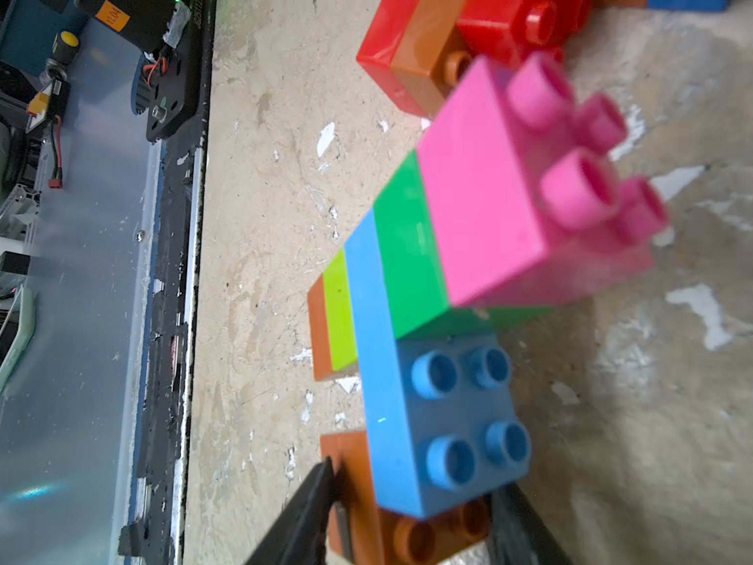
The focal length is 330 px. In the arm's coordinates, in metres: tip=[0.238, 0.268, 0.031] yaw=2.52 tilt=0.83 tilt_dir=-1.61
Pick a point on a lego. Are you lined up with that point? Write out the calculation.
Lego: pixel (398, 546)
Where the gripper would land if lowered straight down: (406, 481)
Gap right in the image ≈ 0.010 m (as if seen from straight overhead; perspective puts the point's pixel left of the landing spot)
Gap up in the image ≈ -0.007 m
Image right, in the arm's axes = (cos(yaw), sin(yaw)) = (cos(2.52), sin(2.52)) = (-0.813, 0.582)
Image up, in the arm's axes = (-sin(yaw), cos(yaw)) = (-0.582, -0.813)
Move = gap right × image right + gap up × image up = 0.010 × (-0.813, 0.582) + (-0.007) × (-0.582, -0.813) = (-0.004, 0.012) m
Goal = tip + move = (0.238, 0.268) + (-0.004, 0.012) = (0.234, 0.280) m
Distance to move = √((-0.004)² + 0.012²) = 0.013 m
Lined up (within 0.02 m)? 0.013 < 0.02, so yes
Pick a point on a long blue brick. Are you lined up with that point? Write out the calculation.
Long blue brick: pixel (447, 434)
Where the gripper would land if lowered straight down: (406, 481)
Gap right in the image ≈ 0.022 m
Gap up in the image ≈ 0.017 m
Image right, in the arm's axes = (cos(yaw), sin(yaw)) = (cos(2.52), sin(2.52)) = (-0.813, 0.582)
Image up, in the arm's axes = (-sin(yaw), cos(yaw)) = (-0.582, -0.813)
Move = gap right × image right + gap up × image up = 0.022 × (-0.813, 0.582) + 0.017 × (-0.582, -0.813) = (-0.028, -0.001) m
Goal = tip + move = (0.238, 0.268) + (-0.028, -0.001) = (0.210, 0.267) m
Distance to move = √((-0.028)² + (-0.001)²) = 0.028 m
Lined up (within 0.02 m)? 0.028 ≥ 0.02, so no
